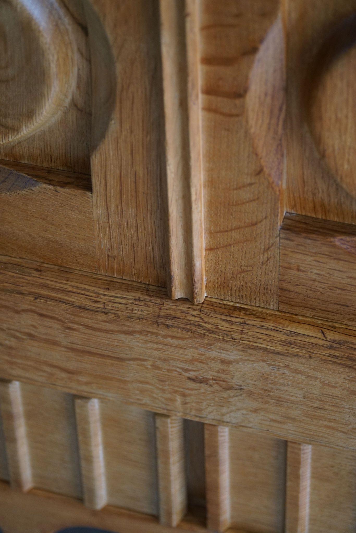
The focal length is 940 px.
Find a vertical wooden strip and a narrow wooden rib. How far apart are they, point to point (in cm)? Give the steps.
Vertical wooden strip: pixel (171, 469), depth ≈ 62.7 cm
Narrow wooden rib: pixel (91, 452), depth ≈ 64.5 cm
Difference in the image plane ≈ 5.5 cm
Depth difference = 64.5 - 62.7 = 1.8 cm
Total distance = sqrt(difference in the image plane^2 + depth difference^2) = sqrt(5.5^2 + 1.8^2) = 5.8 cm
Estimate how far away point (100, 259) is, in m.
0.578
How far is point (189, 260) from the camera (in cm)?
54.8
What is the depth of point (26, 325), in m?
0.606
